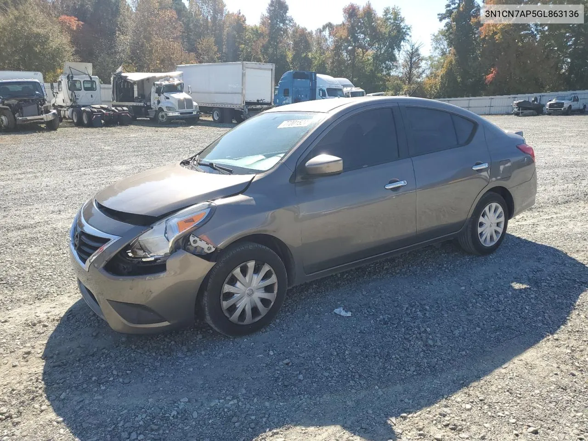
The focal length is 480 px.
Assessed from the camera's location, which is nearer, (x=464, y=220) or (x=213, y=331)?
(x=213, y=331)

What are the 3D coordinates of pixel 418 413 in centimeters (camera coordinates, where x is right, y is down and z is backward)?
(74, 114, -286)

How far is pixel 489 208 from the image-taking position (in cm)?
522

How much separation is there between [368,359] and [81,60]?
58437 millimetres

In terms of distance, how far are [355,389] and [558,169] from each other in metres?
9.82

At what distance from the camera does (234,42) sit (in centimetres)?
7575

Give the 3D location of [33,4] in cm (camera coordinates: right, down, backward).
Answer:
(-2342, -1938, -4325)

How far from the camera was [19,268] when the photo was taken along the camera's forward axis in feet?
16.7

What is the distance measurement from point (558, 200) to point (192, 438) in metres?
7.28

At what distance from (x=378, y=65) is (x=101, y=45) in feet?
129

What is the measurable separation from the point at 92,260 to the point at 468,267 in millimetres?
3656

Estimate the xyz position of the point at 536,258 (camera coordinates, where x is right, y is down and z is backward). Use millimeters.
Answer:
(2653, 415, -5270)

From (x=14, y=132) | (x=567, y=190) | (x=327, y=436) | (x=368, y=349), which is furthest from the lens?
(x=14, y=132)

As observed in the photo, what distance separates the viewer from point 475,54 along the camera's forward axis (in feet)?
173

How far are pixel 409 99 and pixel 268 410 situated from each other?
3.32 metres

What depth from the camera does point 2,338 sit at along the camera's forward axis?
3730 mm

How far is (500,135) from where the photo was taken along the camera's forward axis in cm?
540

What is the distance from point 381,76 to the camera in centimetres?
7138

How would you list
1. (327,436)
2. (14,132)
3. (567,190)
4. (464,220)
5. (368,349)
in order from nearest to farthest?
(327,436)
(368,349)
(464,220)
(567,190)
(14,132)

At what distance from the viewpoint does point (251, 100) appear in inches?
1169

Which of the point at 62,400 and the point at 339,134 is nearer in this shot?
the point at 62,400

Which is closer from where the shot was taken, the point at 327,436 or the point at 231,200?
the point at 327,436

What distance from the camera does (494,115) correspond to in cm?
4066
